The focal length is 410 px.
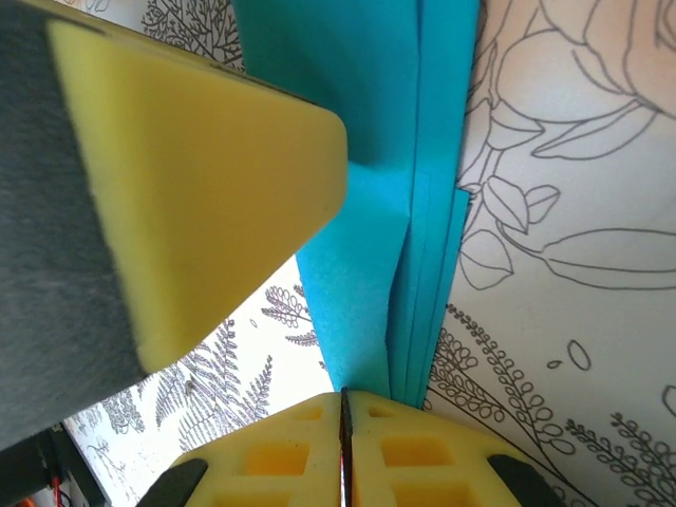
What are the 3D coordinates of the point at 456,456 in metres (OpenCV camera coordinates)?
(0.018, 0.031, 0.063)

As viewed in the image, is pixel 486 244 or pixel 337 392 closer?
pixel 486 244

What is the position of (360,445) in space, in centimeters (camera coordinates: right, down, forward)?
(0.3, 3.1, 6.6)

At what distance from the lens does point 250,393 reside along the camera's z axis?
124 millimetres

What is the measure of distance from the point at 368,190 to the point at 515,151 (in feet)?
0.085

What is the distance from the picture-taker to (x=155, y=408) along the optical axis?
7.16 inches

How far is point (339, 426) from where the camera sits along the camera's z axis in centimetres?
7.4

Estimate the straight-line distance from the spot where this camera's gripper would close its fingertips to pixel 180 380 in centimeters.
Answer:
9.1

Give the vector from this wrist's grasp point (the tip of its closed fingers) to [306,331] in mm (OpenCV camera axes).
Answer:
(-9, -17, 6)

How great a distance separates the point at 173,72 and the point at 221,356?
10.8 cm

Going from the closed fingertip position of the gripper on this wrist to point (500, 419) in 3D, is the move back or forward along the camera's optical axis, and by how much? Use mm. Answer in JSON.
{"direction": "back", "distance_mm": 23}

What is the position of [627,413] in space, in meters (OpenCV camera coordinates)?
(0.040, 0.022, 0.057)

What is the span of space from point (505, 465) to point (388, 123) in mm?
56

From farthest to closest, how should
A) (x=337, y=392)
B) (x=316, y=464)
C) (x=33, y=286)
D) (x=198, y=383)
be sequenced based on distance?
(x=198, y=383)
(x=337, y=392)
(x=316, y=464)
(x=33, y=286)

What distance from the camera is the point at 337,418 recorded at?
0.251 feet

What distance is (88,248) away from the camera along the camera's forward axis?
39 mm

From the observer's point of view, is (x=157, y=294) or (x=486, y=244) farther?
(x=486, y=244)

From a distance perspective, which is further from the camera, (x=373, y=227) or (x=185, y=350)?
(x=373, y=227)

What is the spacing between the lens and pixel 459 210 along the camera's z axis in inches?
2.60

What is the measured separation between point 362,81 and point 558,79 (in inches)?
1.20

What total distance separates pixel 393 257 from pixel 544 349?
29 millimetres

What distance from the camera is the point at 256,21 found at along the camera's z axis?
8.2cm

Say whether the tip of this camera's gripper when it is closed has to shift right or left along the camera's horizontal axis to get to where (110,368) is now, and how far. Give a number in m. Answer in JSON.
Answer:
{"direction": "left", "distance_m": 0.026}

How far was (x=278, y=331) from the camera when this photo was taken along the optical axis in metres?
0.107

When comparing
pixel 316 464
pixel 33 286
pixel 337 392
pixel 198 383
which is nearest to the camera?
pixel 33 286

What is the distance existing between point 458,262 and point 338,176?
0.080ft

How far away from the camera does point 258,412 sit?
0.123 meters
